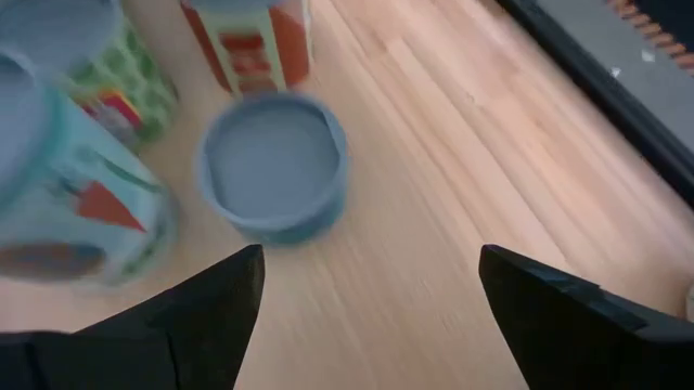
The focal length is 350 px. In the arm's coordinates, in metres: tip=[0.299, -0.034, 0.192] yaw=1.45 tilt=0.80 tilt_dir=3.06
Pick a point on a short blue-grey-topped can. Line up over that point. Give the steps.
Short blue-grey-topped can: pixel (274, 163)
Where the gripper would land: (373, 289)
Gap right in the picture ~ -0.040 m
Gap up in the picture ~ 0.048 m
Picture right, in the arm's axes = (cos(yaw), sin(yaw)) = (cos(1.45), sin(1.45)) = (0.121, 0.993)
Picture up, in the arm's axes = (-sin(yaw), cos(yaw)) = (-0.993, 0.121)
Move = gap right * picture right + gap up * picture up = -0.040 * (0.121, 0.993) + 0.048 * (-0.993, 0.121) = (-0.053, -0.034) m
Target = tip + move = (0.299, -0.034) + (-0.053, -0.034) = (0.246, -0.068) m
Distance to move = sqrt((-0.053)**2 + (-0.034)**2) = 0.063 m
Lined up before the move (within 0.02 m)? 0.063 >= 0.02, so no
